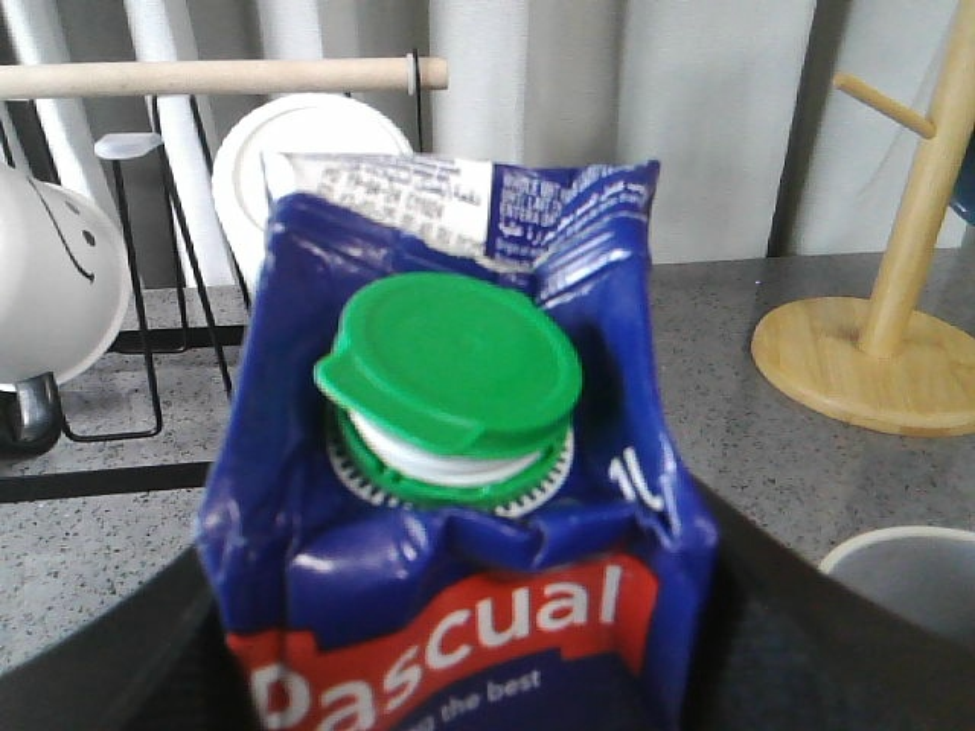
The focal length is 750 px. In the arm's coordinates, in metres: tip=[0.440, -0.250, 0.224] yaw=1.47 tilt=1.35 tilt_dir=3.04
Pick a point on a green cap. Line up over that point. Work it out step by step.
Green cap: pixel (448, 358)
Going straight down, the gripper lands at: (484, 548)
Gap right in the picture: about -0.006 m
Gap up in the picture: about -0.013 m, ignoring height (the point only appears above the landing spot because of the viewpoint)
Picture right, in the arm's axes = (cos(yaw), sin(yaw)) = (cos(1.47), sin(1.47)) = (0.101, 0.995)
Picture up, in the arm's axes = (-sin(yaw), cos(yaw)) = (-0.995, 0.101)
Move = gap right * picture right + gap up * picture up = -0.006 * (0.101, 0.995) + (-0.013) * (-0.995, 0.101) = (0.012, -0.007) m
Target = tip + move = (0.440, -0.250) + (0.012, -0.007) = (0.452, -0.257) m
Distance to move = sqrt(0.012^2 + (-0.007)^2) = 0.014 m
Already lined up (within 0.02 m)? 0.014 < 0.02, so yes
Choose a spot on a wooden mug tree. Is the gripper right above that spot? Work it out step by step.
Wooden mug tree: pixel (875, 364)
Going straight down, the gripper lands at: (484, 548)
Gap right in the picture: about 0.222 m
Gap up in the picture: about 0.261 m
Picture right, in the arm's axes = (cos(yaw), sin(yaw)) = (cos(1.47), sin(1.47)) = (0.101, 0.995)
Picture up, in the arm's axes = (-sin(yaw), cos(yaw)) = (-0.995, 0.101)
Move = gap right * picture right + gap up * picture up = 0.222 * (0.101, 0.995) + 0.261 * (-0.995, 0.101) = (-0.237, 0.247) m
Target = tip + move = (0.440, -0.250) + (-0.237, 0.247) = (0.203, -0.003) m
Distance to move = sqrt((-0.237)^2 + 0.247^2) = 0.342 m
Lined up (within 0.02 m)? 0.342 >= 0.02, so no
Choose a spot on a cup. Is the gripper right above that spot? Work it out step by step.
Cup: pixel (911, 570)
Going straight down, the gripper lands at: (484, 548)
Gap right in the picture: about 0.119 m
Gap up in the picture: about 0.057 m, ignoring height (the point only appears below the landing spot because of the viewpoint)
Picture right, in the arm's axes = (cos(yaw), sin(yaw)) = (cos(1.47), sin(1.47)) = (0.101, 0.995)
Picture up, in the arm's axes = (-sin(yaw), cos(yaw)) = (-0.995, 0.101)
Move = gap right * picture right + gap up * picture up = 0.119 * (0.101, 0.995) + 0.057 * (-0.995, 0.101) = (-0.045, 0.124) m
Target = tip + move = (0.440, -0.250) + (-0.045, 0.124) = (0.395, -0.126) m
Distance to move = sqrt((-0.045)^2 + 0.124^2) = 0.132 m
Lined up (within 0.02 m)? 0.132 >= 0.02, so no
